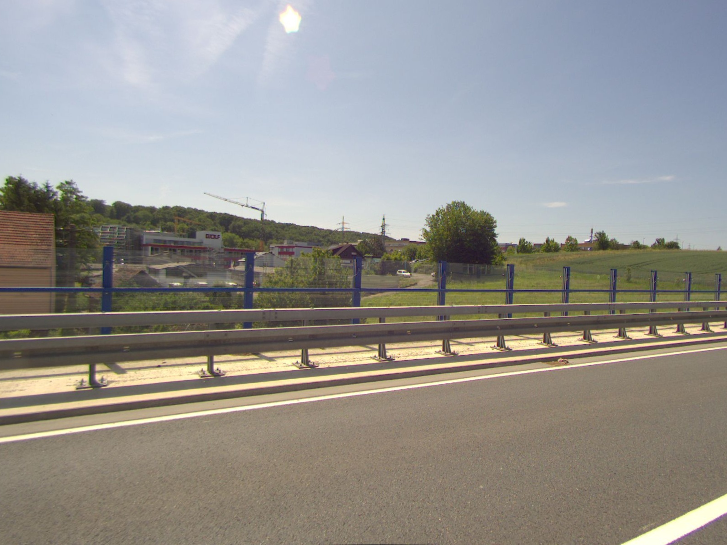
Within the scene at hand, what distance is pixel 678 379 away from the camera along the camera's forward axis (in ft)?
20.6

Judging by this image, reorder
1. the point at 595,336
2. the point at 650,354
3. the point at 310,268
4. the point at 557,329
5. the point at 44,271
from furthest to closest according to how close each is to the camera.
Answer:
the point at 44,271
the point at 310,268
the point at 557,329
the point at 595,336
the point at 650,354

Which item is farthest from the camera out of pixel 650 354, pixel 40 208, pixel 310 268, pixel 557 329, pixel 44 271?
pixel 40 208

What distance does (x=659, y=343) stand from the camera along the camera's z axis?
9810 millimetres

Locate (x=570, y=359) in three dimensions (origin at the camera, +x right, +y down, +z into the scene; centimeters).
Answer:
(365, 147, 770)

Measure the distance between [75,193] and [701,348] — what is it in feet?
275

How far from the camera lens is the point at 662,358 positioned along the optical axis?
7.79 metres

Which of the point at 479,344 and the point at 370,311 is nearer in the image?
the point at 370,311

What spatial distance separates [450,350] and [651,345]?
5.03 m

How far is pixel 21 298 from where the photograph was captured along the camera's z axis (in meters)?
45.1

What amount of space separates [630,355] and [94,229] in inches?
3215

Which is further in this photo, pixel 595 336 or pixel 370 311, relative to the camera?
pixel 595 336

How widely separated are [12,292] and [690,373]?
54.4 metres

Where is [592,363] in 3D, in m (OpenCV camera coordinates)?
(3.89, 1.48, 7.41)

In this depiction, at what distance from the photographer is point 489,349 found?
800cm

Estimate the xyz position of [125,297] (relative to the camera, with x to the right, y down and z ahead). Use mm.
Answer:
(-19850, 1996, 38238)

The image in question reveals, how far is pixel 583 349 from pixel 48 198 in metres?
65.1

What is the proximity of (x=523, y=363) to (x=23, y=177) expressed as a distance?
68.2 meters

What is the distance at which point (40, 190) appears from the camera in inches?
2213

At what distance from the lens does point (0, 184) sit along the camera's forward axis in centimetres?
6762

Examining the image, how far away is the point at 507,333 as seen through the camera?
9.57 m

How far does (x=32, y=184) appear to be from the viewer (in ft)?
191

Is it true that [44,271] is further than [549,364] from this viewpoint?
Yes
